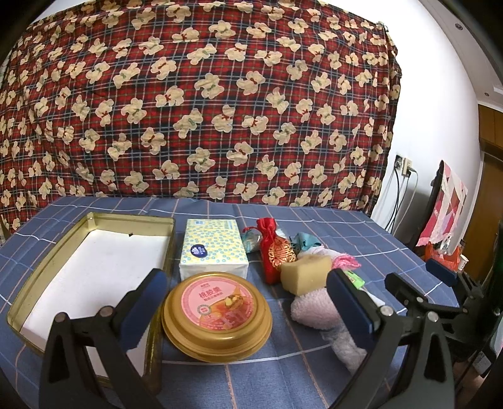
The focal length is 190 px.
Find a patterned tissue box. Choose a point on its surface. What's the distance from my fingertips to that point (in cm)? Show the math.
Where the fingertips would meet: at (245, 265), depth ≈ 13.1 cm
Patterned tissue box: at (212, 242), depth ≈ 27.5 cm
Forward = object depth - fingertip depth = 27.5 - 13.1 = 14.4 cm
Right of the fingertips ≈ -4.9 cm
Down from the fingertips ≈ 0.4 cm
Total distance = √(forward² + right² + down²) = √(14.4² + (-4.9)² + 0.4²) = 15.2 cm
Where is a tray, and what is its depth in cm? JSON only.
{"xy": [105, 232], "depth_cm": 30.4}
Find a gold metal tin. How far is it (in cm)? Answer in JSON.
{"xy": [208, 345], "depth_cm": 13.8}
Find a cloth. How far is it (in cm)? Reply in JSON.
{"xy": [297, 366], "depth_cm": 15.7}
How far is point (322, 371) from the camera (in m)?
0.149
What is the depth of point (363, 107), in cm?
50.9
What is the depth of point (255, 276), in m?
0.298
